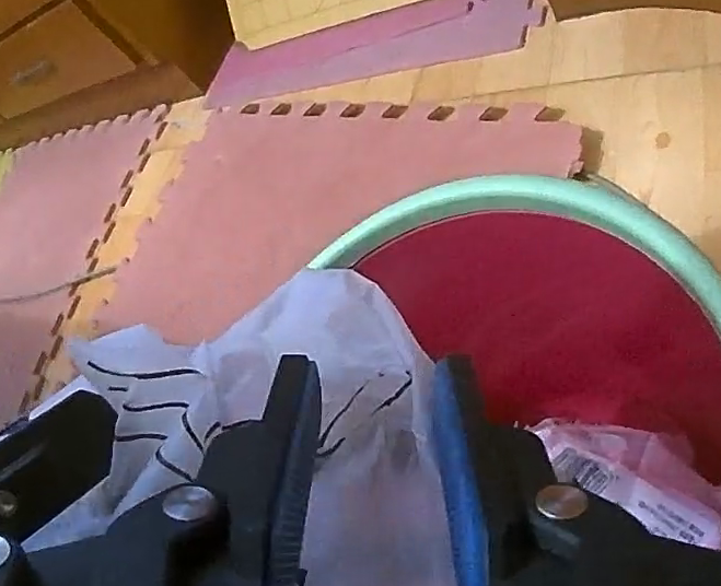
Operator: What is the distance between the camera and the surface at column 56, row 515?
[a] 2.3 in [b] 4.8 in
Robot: [b] 4.8 in
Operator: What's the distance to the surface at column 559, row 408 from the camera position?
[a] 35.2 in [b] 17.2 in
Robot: [b] 17.2 in
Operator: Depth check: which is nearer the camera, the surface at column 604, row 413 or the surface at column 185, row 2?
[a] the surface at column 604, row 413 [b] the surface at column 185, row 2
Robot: [a] the surface at column 604, row 413
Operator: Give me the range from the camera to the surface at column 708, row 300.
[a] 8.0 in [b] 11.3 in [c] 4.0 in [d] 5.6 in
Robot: [a] 8.0 in
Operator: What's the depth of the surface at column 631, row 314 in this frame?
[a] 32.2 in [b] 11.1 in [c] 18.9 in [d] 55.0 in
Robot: [b] 11.1 in
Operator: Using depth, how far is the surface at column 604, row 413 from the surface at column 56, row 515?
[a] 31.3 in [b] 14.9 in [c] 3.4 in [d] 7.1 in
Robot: [b] 14.9 in
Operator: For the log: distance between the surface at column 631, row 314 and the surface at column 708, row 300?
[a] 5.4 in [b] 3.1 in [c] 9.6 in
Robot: [b] 3.1 in
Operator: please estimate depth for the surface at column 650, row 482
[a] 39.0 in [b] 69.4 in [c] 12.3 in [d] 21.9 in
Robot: [c] 12.3 in
